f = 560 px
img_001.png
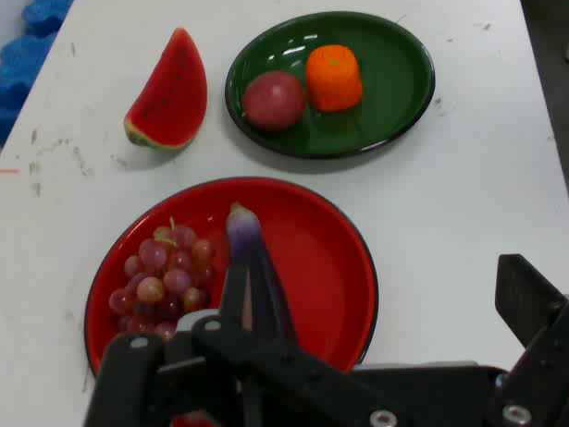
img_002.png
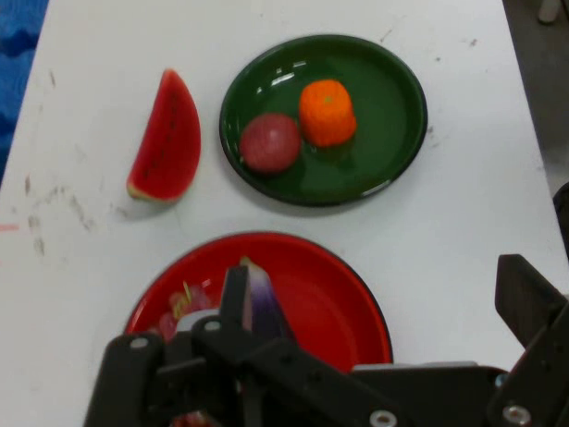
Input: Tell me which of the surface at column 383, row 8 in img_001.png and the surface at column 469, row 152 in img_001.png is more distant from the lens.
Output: the surface at column 383, row 8 in img_001.png
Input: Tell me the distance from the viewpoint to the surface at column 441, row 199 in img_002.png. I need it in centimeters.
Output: 57.6 cm
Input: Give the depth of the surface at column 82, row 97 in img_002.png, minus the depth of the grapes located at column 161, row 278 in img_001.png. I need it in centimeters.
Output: 23.2 cm
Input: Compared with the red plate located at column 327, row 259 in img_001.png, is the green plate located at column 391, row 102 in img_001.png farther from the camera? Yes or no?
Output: yes
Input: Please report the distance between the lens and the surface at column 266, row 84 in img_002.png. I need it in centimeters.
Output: 65.6 cm
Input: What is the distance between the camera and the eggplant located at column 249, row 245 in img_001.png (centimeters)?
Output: 48.6 cm
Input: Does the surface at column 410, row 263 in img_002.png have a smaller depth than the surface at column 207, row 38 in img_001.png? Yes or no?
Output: yes
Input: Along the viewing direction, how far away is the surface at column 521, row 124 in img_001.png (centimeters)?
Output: 57.4 cm
